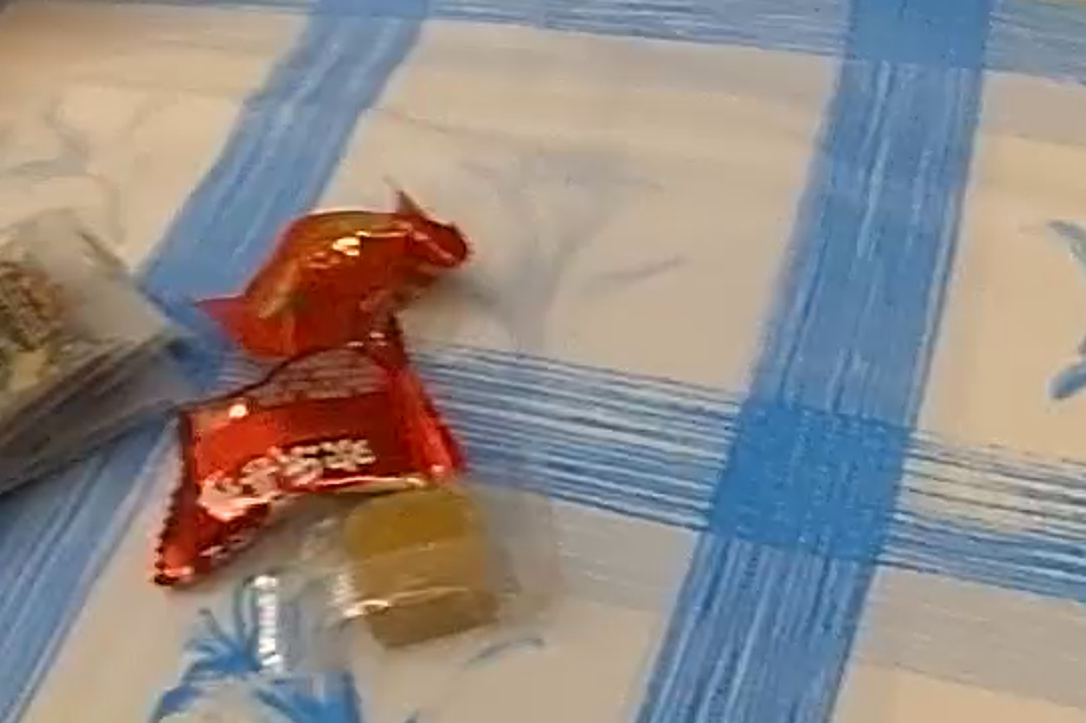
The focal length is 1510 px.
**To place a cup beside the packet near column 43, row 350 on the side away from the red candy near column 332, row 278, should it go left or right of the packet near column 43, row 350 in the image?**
left

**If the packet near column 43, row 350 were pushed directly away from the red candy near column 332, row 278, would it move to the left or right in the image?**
left

